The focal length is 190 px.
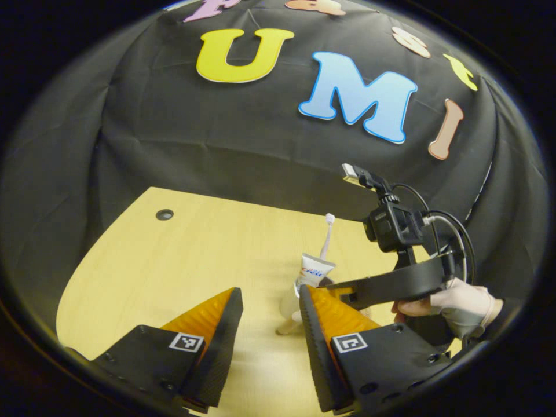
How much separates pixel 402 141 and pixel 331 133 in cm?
29.6

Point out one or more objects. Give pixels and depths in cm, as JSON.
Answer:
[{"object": "cup", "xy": [288, 306], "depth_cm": 28.7}]

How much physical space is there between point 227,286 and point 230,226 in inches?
8.88

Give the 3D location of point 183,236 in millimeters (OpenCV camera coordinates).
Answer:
(-243, 81, 427)

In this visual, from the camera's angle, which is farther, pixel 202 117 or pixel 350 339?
pixel 202 117

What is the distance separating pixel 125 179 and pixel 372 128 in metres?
1.059

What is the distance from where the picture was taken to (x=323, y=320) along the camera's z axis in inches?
3.56

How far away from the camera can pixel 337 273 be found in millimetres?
438

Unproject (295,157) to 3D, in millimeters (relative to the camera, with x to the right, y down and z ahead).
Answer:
(60, -201, 617)

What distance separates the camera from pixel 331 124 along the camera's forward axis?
1.796ft

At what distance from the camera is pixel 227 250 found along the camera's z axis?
42.9cm

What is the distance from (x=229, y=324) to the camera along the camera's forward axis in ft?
0.299

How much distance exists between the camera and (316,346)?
0.065m

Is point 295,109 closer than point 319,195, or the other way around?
point 295,109

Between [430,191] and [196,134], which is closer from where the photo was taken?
[196,134]

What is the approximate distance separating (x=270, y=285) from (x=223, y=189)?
0.461 metres

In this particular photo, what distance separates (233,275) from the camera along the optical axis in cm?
36.4

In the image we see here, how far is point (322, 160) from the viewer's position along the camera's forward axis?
620 mm
